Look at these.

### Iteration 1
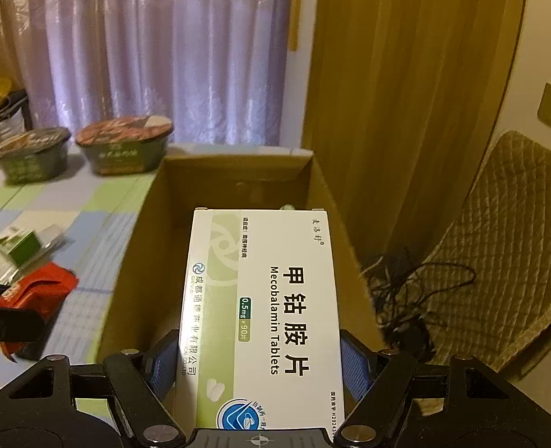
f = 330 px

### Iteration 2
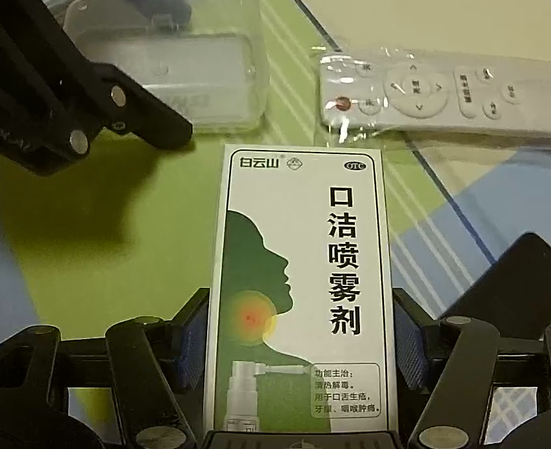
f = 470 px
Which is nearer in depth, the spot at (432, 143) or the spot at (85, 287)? spot at (85, 287)
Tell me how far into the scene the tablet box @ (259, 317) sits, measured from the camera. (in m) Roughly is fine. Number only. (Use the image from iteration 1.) 0.13
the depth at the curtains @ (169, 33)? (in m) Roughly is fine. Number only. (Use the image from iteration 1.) 1.34
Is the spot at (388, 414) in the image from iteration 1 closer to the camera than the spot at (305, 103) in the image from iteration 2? Yes
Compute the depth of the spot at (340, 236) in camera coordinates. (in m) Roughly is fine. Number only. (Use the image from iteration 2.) 0.12
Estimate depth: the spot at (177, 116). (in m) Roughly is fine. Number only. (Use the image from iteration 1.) 1.60
